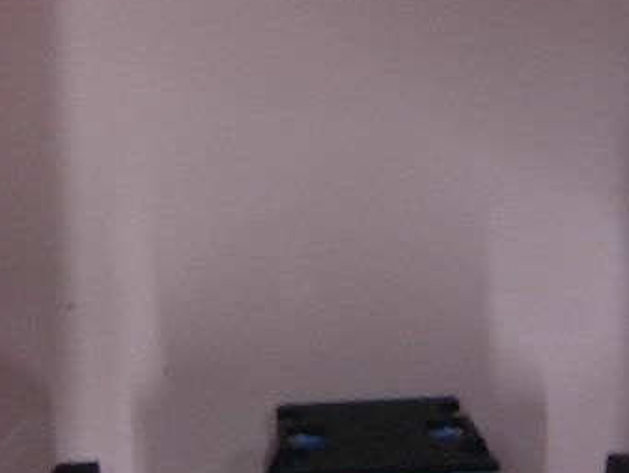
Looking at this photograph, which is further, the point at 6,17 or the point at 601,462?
the point at 601,462

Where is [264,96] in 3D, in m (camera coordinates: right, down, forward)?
(-0.008, -0.023, 0.143)

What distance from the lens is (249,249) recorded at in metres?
0.149

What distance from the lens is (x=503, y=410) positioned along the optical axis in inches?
6.19

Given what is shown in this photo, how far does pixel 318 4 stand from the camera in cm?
14.1

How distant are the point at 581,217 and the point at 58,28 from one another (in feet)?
0.308

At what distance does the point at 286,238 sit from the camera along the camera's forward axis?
14.9cm

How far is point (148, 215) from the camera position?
14.7 centimetres

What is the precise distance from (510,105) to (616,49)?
0.020 meters

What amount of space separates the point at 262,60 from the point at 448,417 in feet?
0.218

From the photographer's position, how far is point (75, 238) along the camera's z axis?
14.7cm

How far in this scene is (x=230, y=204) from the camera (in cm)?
14.7

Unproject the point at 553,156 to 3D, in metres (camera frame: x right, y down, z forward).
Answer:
(0.040, -0.014, 0.148)

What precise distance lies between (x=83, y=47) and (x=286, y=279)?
52 mm

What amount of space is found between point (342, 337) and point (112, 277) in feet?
0.134

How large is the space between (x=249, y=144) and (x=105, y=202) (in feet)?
0.086

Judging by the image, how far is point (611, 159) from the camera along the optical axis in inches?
5.86

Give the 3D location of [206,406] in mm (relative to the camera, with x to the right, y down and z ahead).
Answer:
(-19, 30, 154)

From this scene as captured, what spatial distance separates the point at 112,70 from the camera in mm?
141
